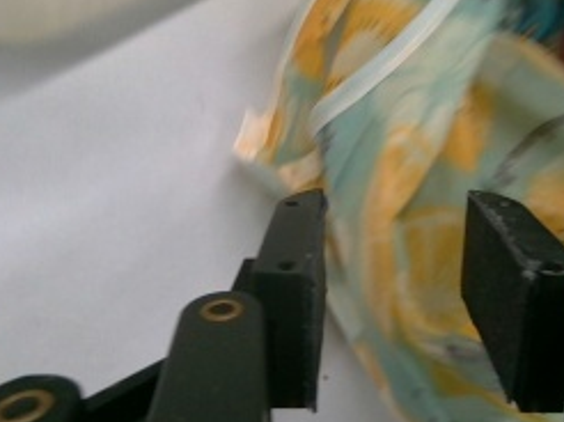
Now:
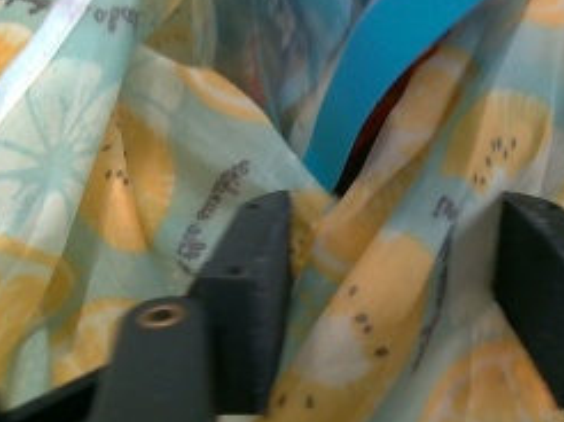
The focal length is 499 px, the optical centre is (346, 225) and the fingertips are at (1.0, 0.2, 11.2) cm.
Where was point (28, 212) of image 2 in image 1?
[429, 117]
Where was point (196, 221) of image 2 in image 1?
[508, 158]
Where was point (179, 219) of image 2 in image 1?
[494, 156]
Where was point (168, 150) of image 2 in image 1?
[492, 100]
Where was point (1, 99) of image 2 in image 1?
[405, 45]
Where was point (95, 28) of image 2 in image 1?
out of view
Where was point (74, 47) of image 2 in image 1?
[458, 13]
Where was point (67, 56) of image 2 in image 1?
[453, 19]
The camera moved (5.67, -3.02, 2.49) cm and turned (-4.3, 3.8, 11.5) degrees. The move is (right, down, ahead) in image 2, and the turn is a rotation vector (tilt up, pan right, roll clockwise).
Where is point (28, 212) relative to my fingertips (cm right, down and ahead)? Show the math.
Same point in image 1: (429, 117)
Lens distortion: small
With the camera's turn undone = (429, 117) rotated by (4.3, -3.8, -11.5) degrees = (370, 67)
Parallax in x = 370 − 28 = 342 px
Pixels from centre = 370 − 346 = 24 px
Depth = (focal length × move right − pixels from centre × move ahead) ÷ parallax = (499 × 5.67 − 24 × 2.49) ÷ 342 = (2829.33 − 59.76) ÷ 342 = 2769.57 ÷ 342 = 8.1 cm
Right of the camera = (x − centre x) × depth ÷ focal length = (28 − 346) × 8.1 ÷ 499 = -5.2 cm
Down from the camera = (y − centre y) × depth ÷ focal length = (212 − 225) × 8.1 ÷ 499 = -0.2 cm
Offset = (right, down, depth) − fingertips = (-5.2, -0.2, 8.1) − (1.0, 0.2, 11.2) = (-6.2, -0.4, -3.1) cm
Is that point where the fingertips would close? no
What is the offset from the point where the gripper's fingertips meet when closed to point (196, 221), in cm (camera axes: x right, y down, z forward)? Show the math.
Same point in image 1: (508, 158)
Lens distortion: small
With the camera's turn undone = (508, 158) rotated by (4.3, -3.8, -11.5) degrees = (454, 93)
Parallax in x = 454 − 196 = 258 px
Pixels from centre = 454 − 346 = 108 px
Depth = (focal length × move right − pixels from centre × move ahead) ÷ parallax = (499 × 5.67 − 108 × 2.49) ÷ 258 = (2829.33 − 268.92) ÷ 258 = 2560.41 ÷ 258 = 9.9 cm
Right of the camera = (x − centre x) × depth ÷ focal length = (196 − 346) × 9.9 ÷ 499 = -3.0 cm
Down from the camera = (y − centre y) × depth ÷ focal length = (221 − 225) × 9.9 ÷ 499 = -0.1 cm
Offset = (right, down, depth) − fingertips = (-3.0, -0.1, 9.9) − (1.0, 0.2, 11.2) = (-4.0, -0.3, -1.3) cm
Is that point where the fingertips would close? maybe
